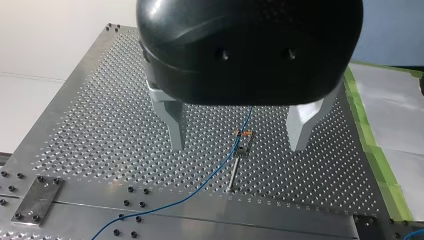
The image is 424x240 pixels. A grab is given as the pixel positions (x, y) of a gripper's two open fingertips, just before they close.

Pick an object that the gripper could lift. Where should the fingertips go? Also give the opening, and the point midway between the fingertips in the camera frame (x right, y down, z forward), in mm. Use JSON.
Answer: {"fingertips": [[230, 140], [256, 147]], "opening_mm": 48, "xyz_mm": [50, 25, 543]}

